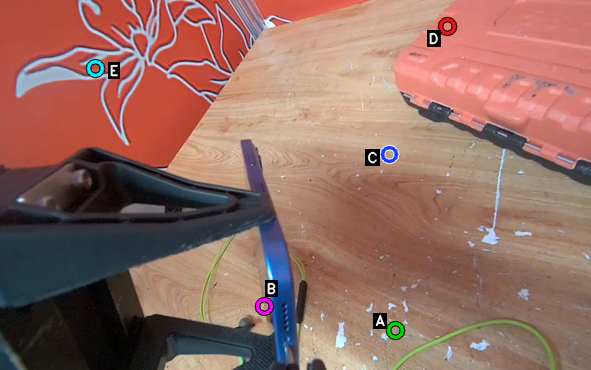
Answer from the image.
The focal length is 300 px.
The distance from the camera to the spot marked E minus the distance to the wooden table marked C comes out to 0.214 m.
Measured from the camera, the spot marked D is 0.302 m away.
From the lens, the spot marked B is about 0.302 m away.
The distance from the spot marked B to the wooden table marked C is 0.199 m.
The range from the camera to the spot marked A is 0.226 m.
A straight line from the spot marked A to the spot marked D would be 0.268 m long.
